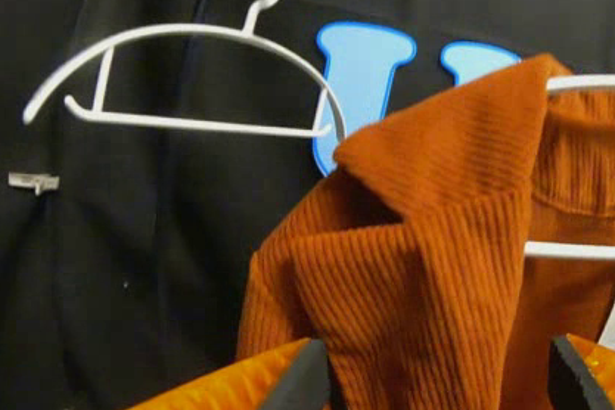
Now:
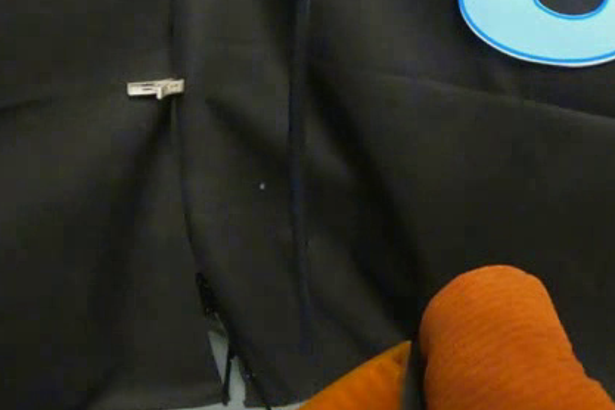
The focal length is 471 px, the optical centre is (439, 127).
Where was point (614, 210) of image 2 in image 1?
hidden
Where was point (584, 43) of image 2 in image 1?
hidden
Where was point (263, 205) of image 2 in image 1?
[123, 304]
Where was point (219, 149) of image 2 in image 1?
[87, 247]
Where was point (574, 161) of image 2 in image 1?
hidden
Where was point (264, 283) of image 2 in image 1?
[124, 377]
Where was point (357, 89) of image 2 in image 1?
[215, 208]
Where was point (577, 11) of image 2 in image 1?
hidden
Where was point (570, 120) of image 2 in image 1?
hidden
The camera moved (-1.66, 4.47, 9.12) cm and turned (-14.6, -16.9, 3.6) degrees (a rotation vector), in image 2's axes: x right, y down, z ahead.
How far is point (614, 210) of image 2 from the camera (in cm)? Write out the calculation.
In image 1: hidden, so can't triangulate
Depth ~ 68.7 cm
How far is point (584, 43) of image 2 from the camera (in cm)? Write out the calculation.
In image 1: hidden, so can't triangulate
Depth ~ 62.9 cm
